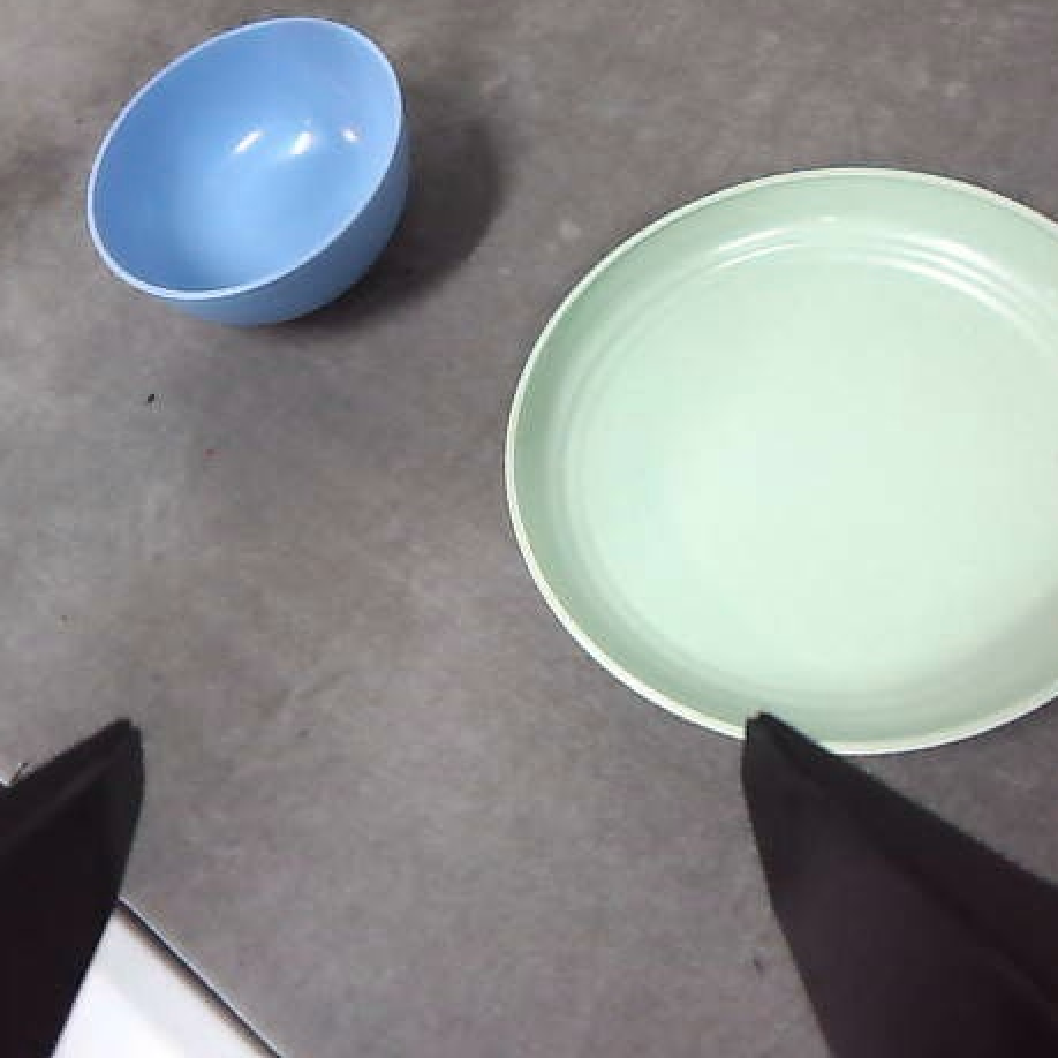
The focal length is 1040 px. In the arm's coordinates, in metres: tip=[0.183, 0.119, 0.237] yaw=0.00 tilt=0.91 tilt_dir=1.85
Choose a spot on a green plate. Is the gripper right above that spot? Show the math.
Green plate: pixel (835, 429)
Going straight down, the gripper lands at: (683, 934)
Gap right in the picture ~ 0.067 m
Gap up in the picture ~ 0.153 m
Picture right, in the arm's axes = (cos(yaw), sin(yaw)) = (cos(0.00), sin(0.00)) = (1.000, 0.000)
Picture up, in the arm's axes = (-sin(yaw), cos(yaw)) = (0.000, 1.000)
Move = gap right * picture right + gap up * picture up = 0.067 * (1.000, 0.000) + 0.153 * (0.000, 1.000) = (0.067, 0.153) m
Target = tip + move = (0.183, 0.119) + (0.067, 0.153) = (0.250, 0.272) m
Length of the move = sqrt(0.067**2 + 0.153**2) = 0.167 m
Lined up (within 0.02 m)? 0.167 >= 0.02, so no
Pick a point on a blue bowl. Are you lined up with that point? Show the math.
Blue bowl: pixel (247, 187)
Going straight down, the gripper lands at: (683, 934)
Gap right in the picture ~ -0.157 m
Gap up in the picture ~ 0.312 m
Picture right, in the arm's axes = (cos(yaw), sin(yaw)) = (cos(0.00), sin(0.00)) = (1.000, 0.000)
Picture up, in the arm's axes = (-sin(yaw), cos(yaw)) = (0.000, 1.000)
Move = gap right * picture right + gap up * picture up = -0.157 * (1.000, 0.000) + 0.312 * (0.000, 1.000) = (-0.157, 0.312) m
Target = tip + move = (0.183, 0.119) + (-0.157, 0.312) = (0.026, 0.431) m
Length of the move = sqrt((-0.157)**2 + 0.312**2) = 0.349 m
Lined up (within 0.02 m)? 0.349 >= 0.02, so no
